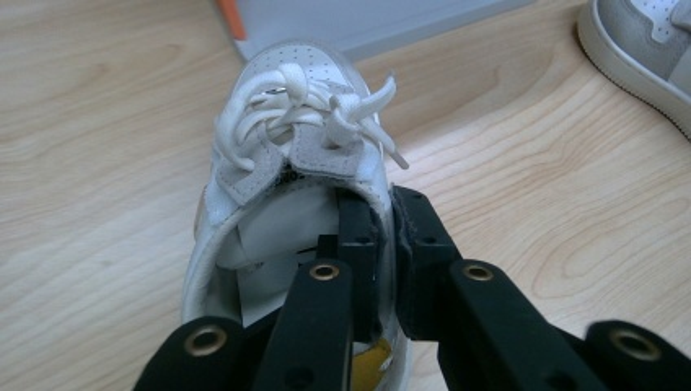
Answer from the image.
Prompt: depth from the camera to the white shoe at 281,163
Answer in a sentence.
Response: It's about 93 millimetres away.

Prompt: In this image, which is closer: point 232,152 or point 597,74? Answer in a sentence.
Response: That would be point 232,152.

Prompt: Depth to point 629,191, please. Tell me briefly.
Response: 213 millimetres.

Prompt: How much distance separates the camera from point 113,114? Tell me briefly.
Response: Depth: 193 millimetres.

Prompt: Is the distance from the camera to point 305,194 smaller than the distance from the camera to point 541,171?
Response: yes

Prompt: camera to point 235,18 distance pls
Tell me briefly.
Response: About 200 millimetres.

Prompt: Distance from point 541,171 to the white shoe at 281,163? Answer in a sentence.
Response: It comes to 179 millimetres.

